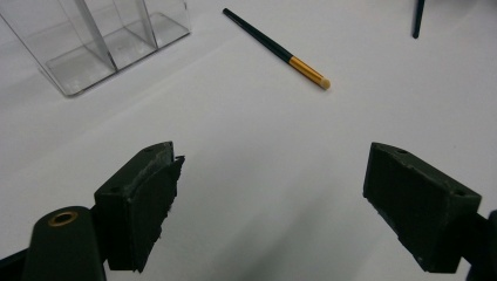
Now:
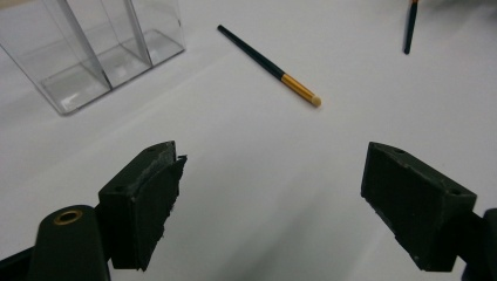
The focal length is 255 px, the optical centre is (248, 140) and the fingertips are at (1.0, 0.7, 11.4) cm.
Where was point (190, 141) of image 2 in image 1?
[194, 128]
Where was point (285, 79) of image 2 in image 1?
[293, 61]
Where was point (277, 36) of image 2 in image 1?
[283, 20]
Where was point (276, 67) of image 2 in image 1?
[283, 49]
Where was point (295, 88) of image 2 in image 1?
[304, 70]
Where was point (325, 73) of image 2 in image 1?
[333, 56]
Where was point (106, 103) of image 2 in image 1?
[111, 85]
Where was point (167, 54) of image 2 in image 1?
[172, 37]
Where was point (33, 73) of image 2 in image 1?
[39, 54]
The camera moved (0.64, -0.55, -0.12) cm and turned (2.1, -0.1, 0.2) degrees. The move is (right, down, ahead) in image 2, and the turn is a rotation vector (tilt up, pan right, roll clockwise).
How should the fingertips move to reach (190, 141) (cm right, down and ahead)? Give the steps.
Same point in image 1: (194, 128)
Lens distortion: small
With the camera's turn undone = (194, 128) rotated by (-2.1, 0.1, -0.2) degrees = (194, 138)
Parallax in x = 194 − 190 = 4 px, too small to triangulate
Depth by eye ≈ 19.0 cm
Right of the camera = (x − centre x) × depth / focal length = (190 − 248) × 19.0 / 255 = -4.3 cm
Down from the camera = (y − centre y) × depth / focal length = (141 − 140) × 19.0 / 255 = 0.1 cm
From the fingertips = (right, down, depth) − fingertips = (-4.3, 0.1, 19.0) − (1.0, 0.7, 11.4) = (-5.3, -0.6, 7.6) cm
Would closing now pinch that exact spot? no
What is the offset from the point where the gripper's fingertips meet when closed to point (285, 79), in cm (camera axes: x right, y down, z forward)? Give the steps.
Same point in image 1: (293, 61)
Lens distortion: small
With the camera's turn undone = (293, 61) rotated by (-2.1, 0.1, -0.2) degrees = (293, 71)
Parallax in x = 293 − 285 = 8 px, too small to triangulate
Depth by eye ≈ 22.6 cm
Right of the camera = (x − centre x) × depth / focal length = (285 − 248) × 22.6 / 255 = 3.3 cm
Down from the camera = (y − centre y) × depth / focal length = (79 − 140) × 22.6 / 255 = -5.4 cm
From the fingertips = (right, down, depth) − fingertips = (3.3, -5.4, 22.6) − (1.0, 0.7, 11.4) = (2.3, -6.1, 11.2) cm
Would closing now pinch that exact spot? no
